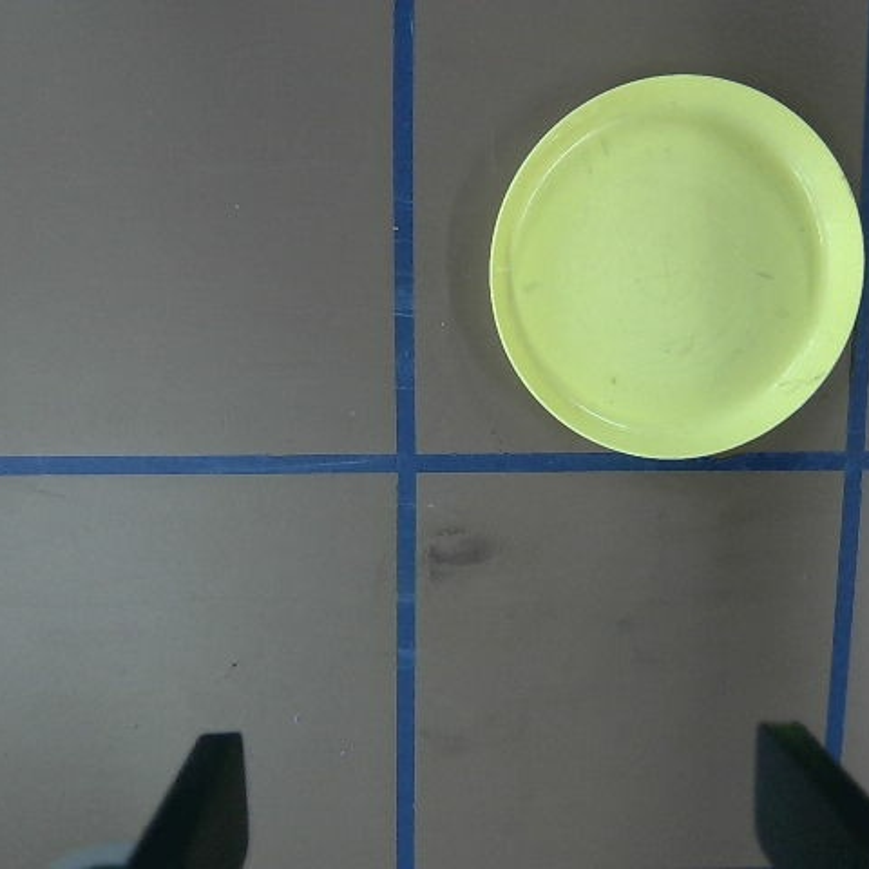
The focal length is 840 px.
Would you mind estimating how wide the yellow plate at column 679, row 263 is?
18.7cm
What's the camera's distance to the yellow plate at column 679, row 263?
42.6cm
